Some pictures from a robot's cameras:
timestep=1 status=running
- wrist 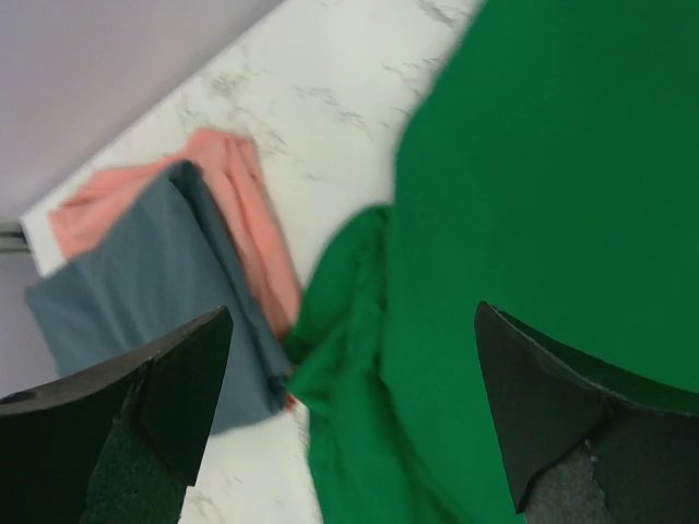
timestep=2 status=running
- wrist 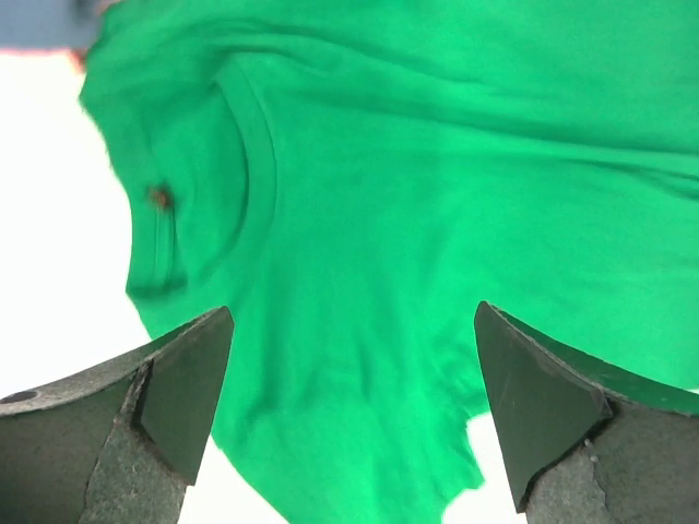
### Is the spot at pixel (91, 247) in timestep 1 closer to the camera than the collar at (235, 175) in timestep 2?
No

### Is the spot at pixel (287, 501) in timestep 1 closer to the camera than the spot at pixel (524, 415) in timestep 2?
No

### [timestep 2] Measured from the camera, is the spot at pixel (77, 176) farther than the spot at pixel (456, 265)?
No

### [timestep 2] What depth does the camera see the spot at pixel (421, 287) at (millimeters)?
About 327 millimeters

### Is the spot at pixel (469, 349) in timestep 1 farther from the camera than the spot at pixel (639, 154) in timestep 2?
No

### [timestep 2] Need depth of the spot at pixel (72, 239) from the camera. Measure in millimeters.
About 264 millimeters

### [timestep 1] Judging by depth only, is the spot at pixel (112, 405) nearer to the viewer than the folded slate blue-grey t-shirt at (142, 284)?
Yes

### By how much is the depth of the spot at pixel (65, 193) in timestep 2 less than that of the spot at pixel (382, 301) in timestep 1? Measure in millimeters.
58 millimeters

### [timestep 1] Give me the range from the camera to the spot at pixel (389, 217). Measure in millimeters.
About 318 millimeters

